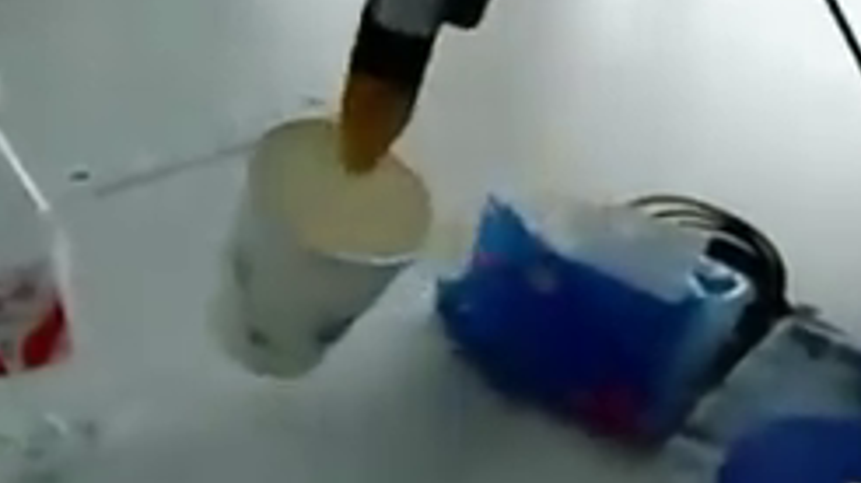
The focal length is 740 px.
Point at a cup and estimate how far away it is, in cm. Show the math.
Pixel: (309, 250)
Opposite edges: (242, 188), (370, 307)
Apparent span = sqrt((370 - 242)^2 + (307 - 188)^2) = 175 px
Physical span ≈ 6.0 cm
Depth = focal length * physical span / apparent span = 740 * 6.0 / 175 = 25.4 cm
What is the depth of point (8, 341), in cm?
23.5
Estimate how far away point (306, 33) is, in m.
0.739
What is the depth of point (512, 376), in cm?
34.9
